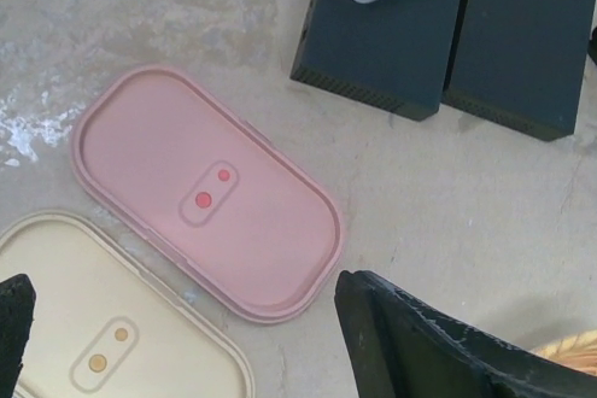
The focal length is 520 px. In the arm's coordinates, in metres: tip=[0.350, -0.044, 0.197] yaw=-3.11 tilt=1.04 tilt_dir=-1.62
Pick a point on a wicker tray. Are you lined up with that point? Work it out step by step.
Wicker tray: at (585, 352)
Where the gripper would land if lowered vertically: (167, 288)
Gap right in the image ≈ 0.265 m
Gap up in the image ≈ -0.040 m
Image right, in the arm's axes = (cos(yaw), sin(yaw)) = (cos(-3.11), sin(-3.11)) = (-1.000, -0.032)
Image up, in the arm's axes = (-sin(yaw), cos(yaw)) = (0.032, -1.000)
Move = gap right × image right + gap up × image up = 0.265 × (-1.000, -0.032) + (-0.040) × (0.032, -1.000) = (-0.266, 0.032) m
Goal = tip + move = (0.350, -0.044) + (-0.266, 0.032) = (0.084, -0.012) m
Distance to move = √((-0.266)² + 0.032²) = 0.268 m
Lined up (within 0.02 m)? 0.268 ≥ 0.02, so no
